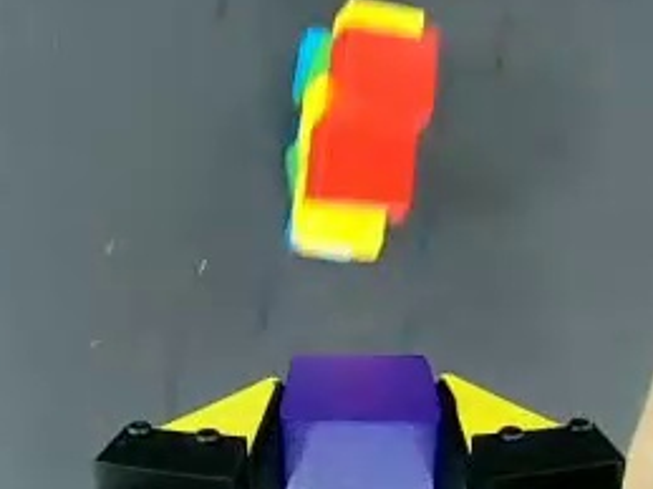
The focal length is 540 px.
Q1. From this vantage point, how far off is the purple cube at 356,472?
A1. approximately 4.2 inches

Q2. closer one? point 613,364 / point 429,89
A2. point 429,89

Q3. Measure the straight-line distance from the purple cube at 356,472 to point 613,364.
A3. approximately 11.6 inches

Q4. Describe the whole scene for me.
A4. A gripper with black and yellow fingers holds a purple block at the bottom of the view. Ahead of it, a cluster of red, yellow, green and blue blocks sits on a dark gray surface. The cluster is a bit blurry, and there are a few light marks on the surface.

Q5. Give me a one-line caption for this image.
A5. A wrist-camera view of a gripper holding a purple block over a dark surface, with a cluster of colorful blocks ahead.

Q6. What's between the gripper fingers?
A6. A purple block is between the two gripper fingers.

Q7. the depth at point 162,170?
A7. approximately 10.4 inches

